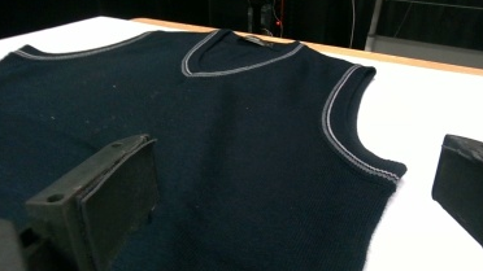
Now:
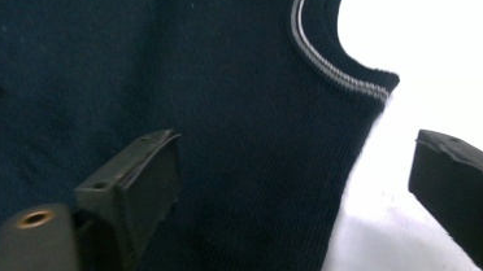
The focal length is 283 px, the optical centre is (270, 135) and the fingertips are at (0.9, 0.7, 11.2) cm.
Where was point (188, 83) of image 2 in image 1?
[245, 161]
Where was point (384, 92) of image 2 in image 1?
[396, 177]
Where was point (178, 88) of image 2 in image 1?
[239, 166]
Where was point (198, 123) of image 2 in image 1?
[256, 192]
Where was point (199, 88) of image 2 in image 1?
[255, 167]
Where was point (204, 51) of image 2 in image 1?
[257, 139]
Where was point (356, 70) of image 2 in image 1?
[373, 160]
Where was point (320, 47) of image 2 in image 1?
[344, 142]
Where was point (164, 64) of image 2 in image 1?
[228, 148]
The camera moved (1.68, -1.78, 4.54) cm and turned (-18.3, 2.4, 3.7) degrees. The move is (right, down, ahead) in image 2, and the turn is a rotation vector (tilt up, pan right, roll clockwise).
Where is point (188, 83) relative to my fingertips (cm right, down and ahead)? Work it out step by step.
In image 1: (245, 161)
Lens distortion: small
Without the rotation = (245, 161) rotated by (18.3, -2.4, -3.7) degrees = (231, 71)
Parallax in x = 231 - 188 = 43 px
Pixels from centre = 231 - 270 = -39 px
Depth = (focal length × move right - pixels from centre × move ahead) / parallax = (283 × 1.68 - (-39) × 4.54) / 43 = (475.44 - (-177.06)) / 43 = 652.5 / 43 = 15.2 cm
Right of the camera = (x - centre x) × depth / focal length = (188 - 270) × 15.2 / 283 = -4.4 cm
Down from the camera = (y - centre y) × depth / focal length = (83 - 135) × 15.2 / 283 = -2.8 cm
From the fingertips = (right, down, depth) - fingertips = (-4.4, -2.8, 15.2) - (0.9, 0.7, 11.2) = (-5.3, -3.5, 4.0) cm
Between the fingers? no
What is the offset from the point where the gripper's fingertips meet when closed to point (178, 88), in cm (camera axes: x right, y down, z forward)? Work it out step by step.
In image 1: (239, 166)
Lens distortion: small
Without the rotation = (239, 166) rotated by (18.3, -2.4, -3.7) degrees = (225, 77)
Parallax in x = 225 - 178 = 47 px
Pixels from centre = 225 - 270 = -45 px
Depth = (focal length × move right - pixels from centre × move ahead) / parallax = (283 × 1.68 - (-45) × 4.54) / 47 = (475.44 - (-204.3)) / 47 = 679.74 / 47 = 14.5 cm
Right of the camera = (x - centre x) × depth / focal length = (178 - 270) × 14.5 / 283 = -4.7 cm
Down from the camera = (y - centre y) × depth / focal length = (88 - 135) × 14.5 / 283 = -2.4 cm
From the fingertips = (right, down, depth) - fingertips = (-4.7, -2.4, 14.5) - (0.9, 0.7, 11.2) = (-5.6, -3.1, 3.3) cm
Between the fingers? no
